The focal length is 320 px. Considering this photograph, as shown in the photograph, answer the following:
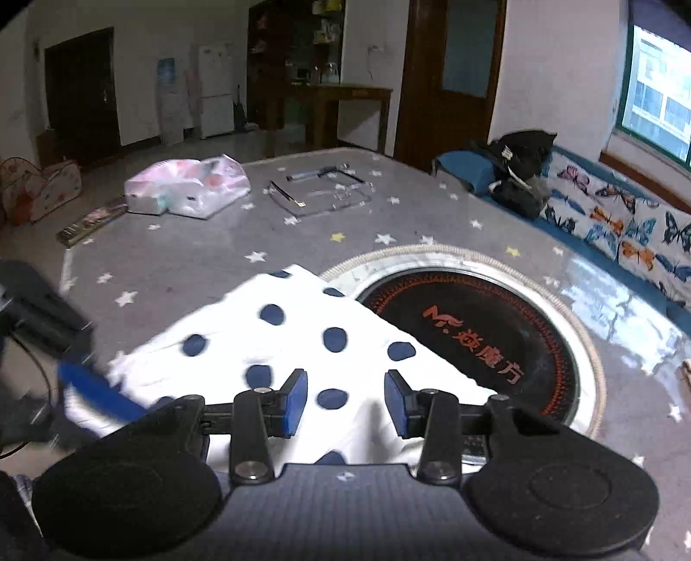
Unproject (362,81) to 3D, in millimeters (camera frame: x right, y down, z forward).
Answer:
(174, -2041, 2531)

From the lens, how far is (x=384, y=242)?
0.400m

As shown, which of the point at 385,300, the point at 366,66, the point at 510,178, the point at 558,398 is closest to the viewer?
the point at 558,398

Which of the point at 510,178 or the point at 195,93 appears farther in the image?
the point at 195,93

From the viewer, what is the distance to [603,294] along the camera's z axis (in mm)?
357

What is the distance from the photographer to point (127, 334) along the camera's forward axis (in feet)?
0.825

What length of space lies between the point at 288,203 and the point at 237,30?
4.847 meters

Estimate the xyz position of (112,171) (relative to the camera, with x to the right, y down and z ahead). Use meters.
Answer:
(-2.725, -1.498, 2.849)

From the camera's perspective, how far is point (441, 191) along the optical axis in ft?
1.881

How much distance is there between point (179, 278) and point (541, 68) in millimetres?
2284

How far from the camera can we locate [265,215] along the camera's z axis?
1.434ft

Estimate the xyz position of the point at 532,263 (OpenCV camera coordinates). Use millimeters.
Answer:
(266, -49, 398)

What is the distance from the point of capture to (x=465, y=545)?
0.128 feet

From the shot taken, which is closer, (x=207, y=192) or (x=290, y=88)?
(x=207, y=192)

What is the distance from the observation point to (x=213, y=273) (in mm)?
329

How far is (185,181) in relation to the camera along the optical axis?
0.409 meters

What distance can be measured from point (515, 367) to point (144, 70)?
4.984 m

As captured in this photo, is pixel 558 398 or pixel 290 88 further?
pixel 290 88

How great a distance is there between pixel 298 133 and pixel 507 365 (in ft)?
14.019

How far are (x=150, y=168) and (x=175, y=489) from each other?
549 millimetres

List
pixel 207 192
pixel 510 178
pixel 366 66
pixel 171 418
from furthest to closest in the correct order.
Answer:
1. pixel 366 66
2. pixel 510 178
3. pixel 207 192
4. pixel 171 418

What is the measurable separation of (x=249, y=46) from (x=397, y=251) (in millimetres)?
5054

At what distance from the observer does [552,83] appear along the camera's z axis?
1366 mm
